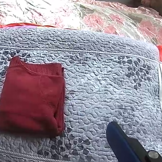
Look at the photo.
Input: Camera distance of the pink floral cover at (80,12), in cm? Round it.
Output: Roughly 130 centimeters from the viewpoint.
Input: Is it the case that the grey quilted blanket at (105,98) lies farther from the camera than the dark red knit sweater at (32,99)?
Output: Yes
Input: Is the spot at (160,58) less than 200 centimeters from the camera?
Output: Yes
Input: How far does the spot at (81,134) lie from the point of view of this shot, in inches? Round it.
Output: Looks like 20 inches.
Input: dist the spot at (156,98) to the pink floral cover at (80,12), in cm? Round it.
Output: approx 103 centimeters
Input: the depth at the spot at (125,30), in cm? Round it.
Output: About 123 centimeters.
